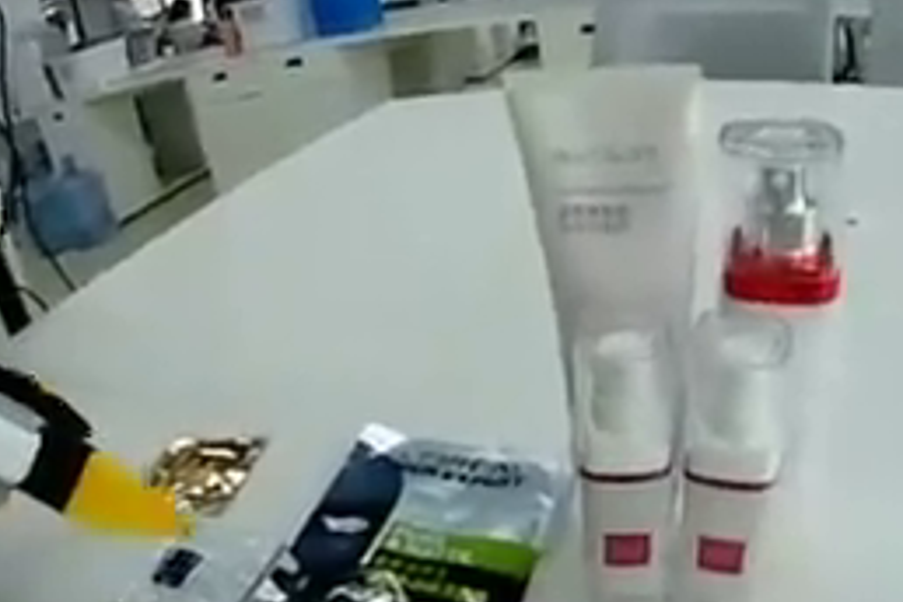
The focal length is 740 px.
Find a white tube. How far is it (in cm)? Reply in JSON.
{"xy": [610, 162], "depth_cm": 21.2}
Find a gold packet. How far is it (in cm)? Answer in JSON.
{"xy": [204, 470], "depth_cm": 39.3}
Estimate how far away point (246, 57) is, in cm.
273.1
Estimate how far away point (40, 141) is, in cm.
339.4
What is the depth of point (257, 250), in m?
0.688
